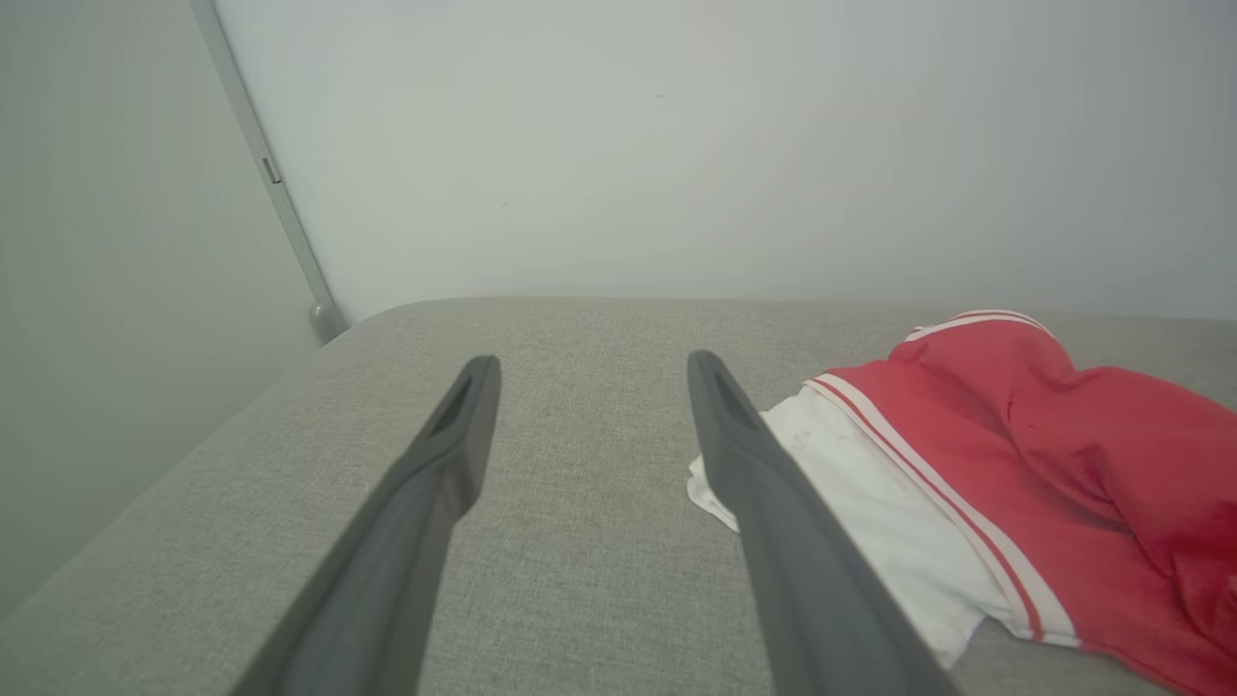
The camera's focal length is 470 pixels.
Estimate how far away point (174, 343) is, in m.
0.537
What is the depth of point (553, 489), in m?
0.245
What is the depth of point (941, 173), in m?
0.503
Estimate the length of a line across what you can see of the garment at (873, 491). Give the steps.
Real size ≈ 14.1 cm
Edge pixels: (801, 392), (973, 628)
Size in pixels = √((973 − 801)² + (628 − 392)²) = 292 px
